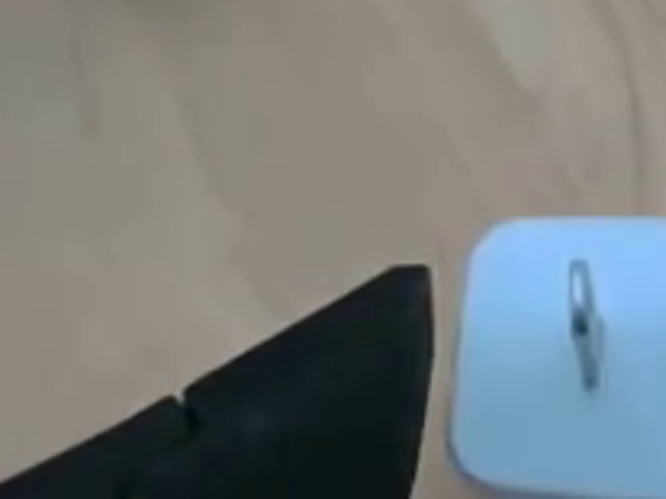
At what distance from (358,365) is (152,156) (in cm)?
8.9

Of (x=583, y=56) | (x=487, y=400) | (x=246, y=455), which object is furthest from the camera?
(x=583, y=56)

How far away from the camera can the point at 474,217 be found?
0.151 meters

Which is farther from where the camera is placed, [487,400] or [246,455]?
[487,400]

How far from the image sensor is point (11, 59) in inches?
7.17

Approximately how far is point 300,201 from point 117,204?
0.027 metres

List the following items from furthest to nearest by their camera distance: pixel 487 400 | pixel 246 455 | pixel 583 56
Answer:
pixel 583 56 → pixel 487 400 → pixel 246 455

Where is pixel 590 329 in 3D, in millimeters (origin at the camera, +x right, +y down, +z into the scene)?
(23, 7, 93)

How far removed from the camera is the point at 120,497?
0.068 meters

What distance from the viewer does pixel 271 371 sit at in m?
0.085

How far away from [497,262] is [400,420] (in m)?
0.017

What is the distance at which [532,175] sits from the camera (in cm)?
15.2

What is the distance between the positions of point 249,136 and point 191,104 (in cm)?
1.2

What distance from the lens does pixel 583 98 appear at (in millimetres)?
154

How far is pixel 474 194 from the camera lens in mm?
153

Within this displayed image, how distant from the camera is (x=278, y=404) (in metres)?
0.079

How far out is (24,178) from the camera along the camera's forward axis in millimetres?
172

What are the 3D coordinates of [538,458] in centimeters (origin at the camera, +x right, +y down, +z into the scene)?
(1.8, 1.8, 9.2)

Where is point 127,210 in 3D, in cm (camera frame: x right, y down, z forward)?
(-2.9, -0.6, 16.6)

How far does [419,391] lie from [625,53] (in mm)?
77

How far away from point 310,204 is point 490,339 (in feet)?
0.214

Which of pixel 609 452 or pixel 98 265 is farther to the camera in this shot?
pixel 98 265

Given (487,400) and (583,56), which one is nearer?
(487,400)
